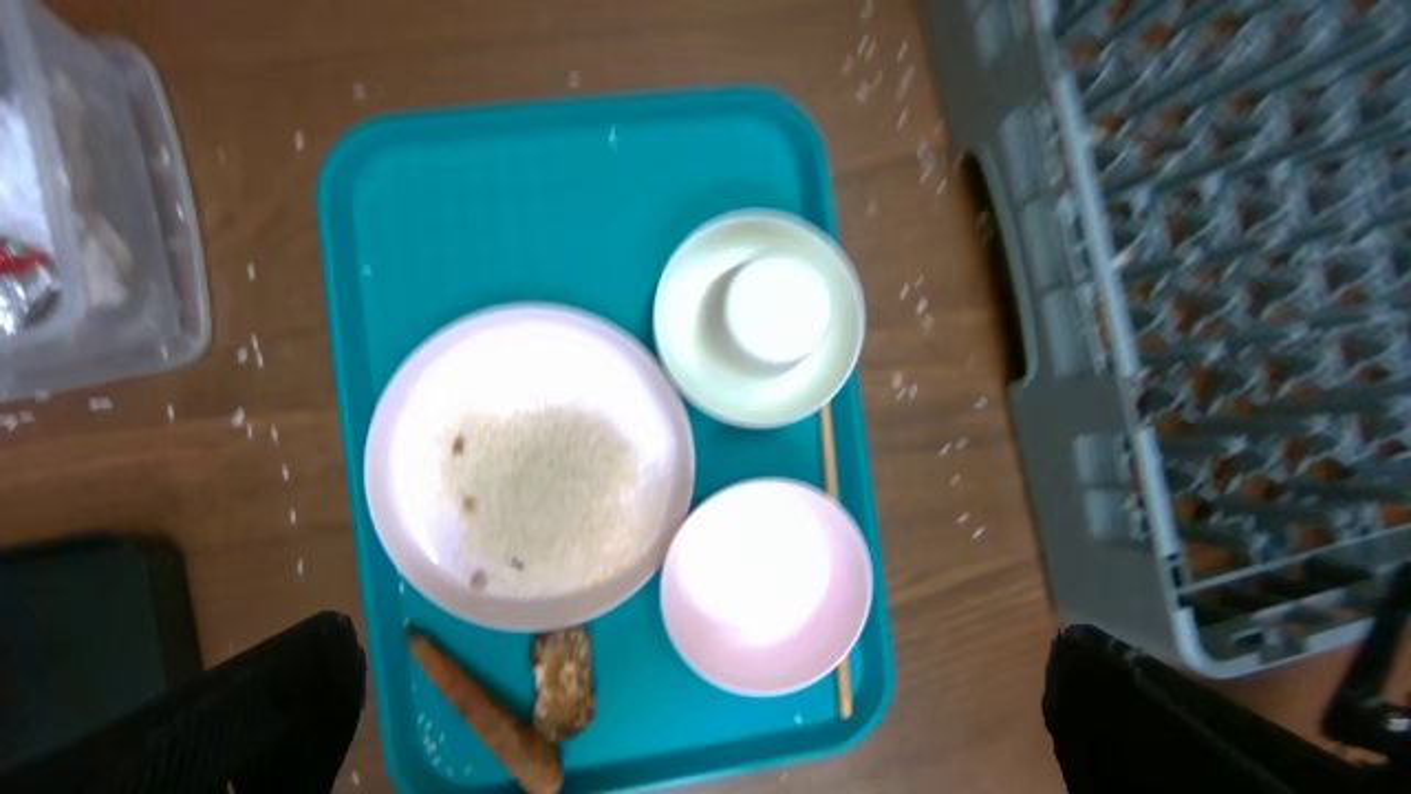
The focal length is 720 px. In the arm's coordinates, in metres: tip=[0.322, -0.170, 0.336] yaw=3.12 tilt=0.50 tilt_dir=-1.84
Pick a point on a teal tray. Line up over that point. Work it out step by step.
Teal tray: at (501, 201)
Going straight down, the gripper lands at: (630, 472)
Offset right in the image: about -0.080 m
Offset up in the image: about 0.162 m
Image right, in the arm's axes = (cos(yaw), sin(yaw)) = (cos(3.12), sin(3.12)) = (-1.000, 0.022)
Image up, in the arm's axes = (-sin(yaw), cos(yaw)) = (-0.022, -1.000)
Move = offset right * image right + offset up * image up = -0.080 * (-1.000, 0.022) + 0.162 * (-0.022, -1.000) = (0.076, -0.164) m
Target = tip + move = (0.322, -0.170) + (0.076, -0.164) = (0.398, -0.334) m
Length of the move = sqrt(0.076^2 + (-0.164)^2) = 0.181 m
Lined up before the move (within 0.02 m)? 0.181 >= 0.02, so no
